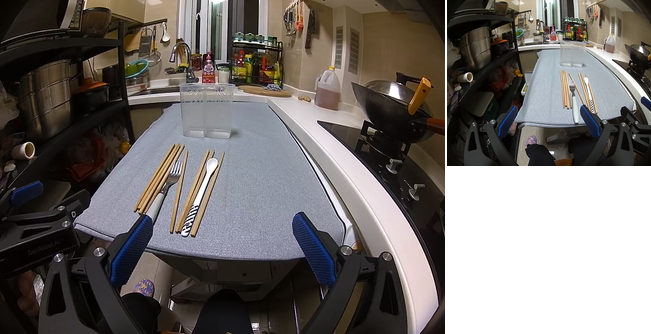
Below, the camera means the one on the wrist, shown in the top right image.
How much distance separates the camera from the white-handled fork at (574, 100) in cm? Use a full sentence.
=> The distance between the lens and the white-handled fork at (574, 100) is 24.5cm.
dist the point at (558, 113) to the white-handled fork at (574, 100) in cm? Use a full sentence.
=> In the real scene, the point at (558, 113) and the white-handled fork at (574, 100) are separated by 6.6cm, point to point.
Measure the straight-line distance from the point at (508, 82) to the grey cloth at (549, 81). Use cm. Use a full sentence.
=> As the crow flies, the point at (508, 82) to the grey cloth at (549, 81) is 66.3cm.
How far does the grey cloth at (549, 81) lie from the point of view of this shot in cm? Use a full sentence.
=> The grey cloth at (549, 81) lies at roughly 34.6cm from the camera.
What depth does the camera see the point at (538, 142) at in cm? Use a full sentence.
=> The point at (538, 142) is at a depth of 72.4cm.
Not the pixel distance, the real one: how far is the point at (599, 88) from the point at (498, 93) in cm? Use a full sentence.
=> The point at (599, 88) and the point at (498, 93) sit about 79.0cm from each other.
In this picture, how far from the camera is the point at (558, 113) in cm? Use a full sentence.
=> The distance from the camera to the point at (558, 113) is 21.9cm.
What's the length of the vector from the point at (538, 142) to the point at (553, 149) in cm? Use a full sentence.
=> Going straight from the point at (538, 142) to the point at (553, 149) covers 20.1cm.
